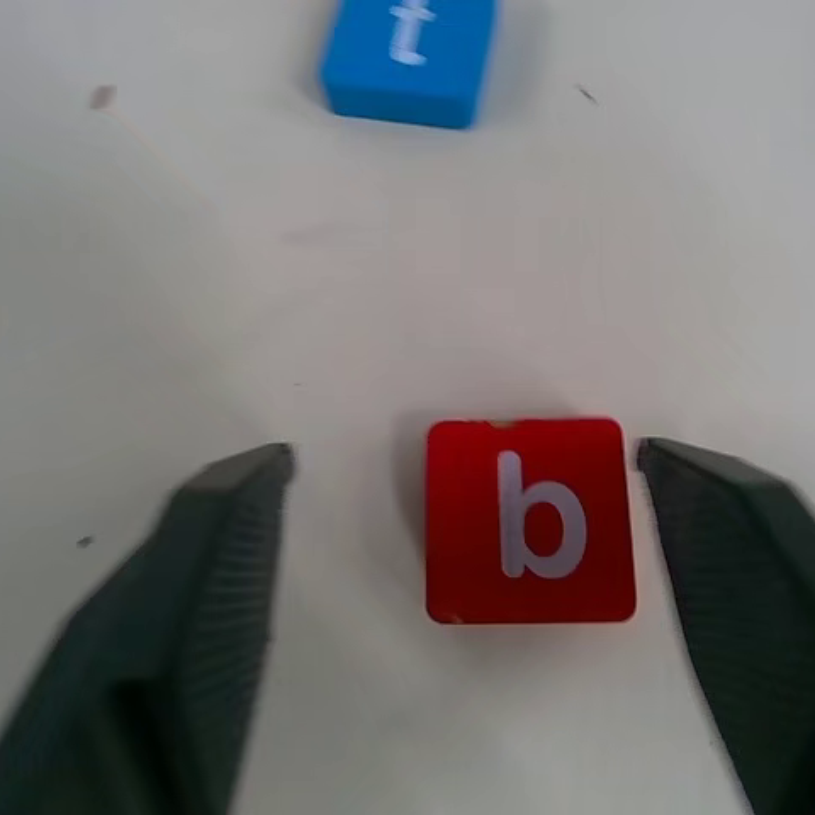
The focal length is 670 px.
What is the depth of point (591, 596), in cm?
9.9
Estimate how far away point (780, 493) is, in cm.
7.4
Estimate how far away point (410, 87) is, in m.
0.128
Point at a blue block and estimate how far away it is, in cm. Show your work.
Location: (403, 60)
Opposite edges: (329, 47), (484, 65)
Size in pixels = √((484 − 329)² + (65 − 47)²) = 156 px
Actual size ≈ 3.1 cm
Depth = focal length × actual size / size in pixels = 670 × 3.1 / 156 = 13.3 cm
